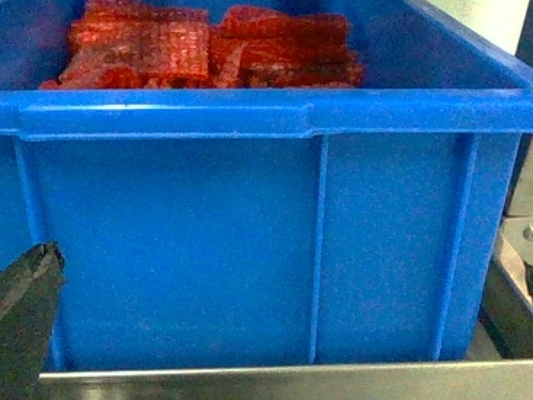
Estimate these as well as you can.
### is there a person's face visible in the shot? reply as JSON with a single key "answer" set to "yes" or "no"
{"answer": "no"}

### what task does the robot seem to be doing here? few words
probably picking red mesh items from a bin

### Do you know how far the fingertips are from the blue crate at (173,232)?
0.176 m

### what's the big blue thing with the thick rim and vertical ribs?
a plastic bin

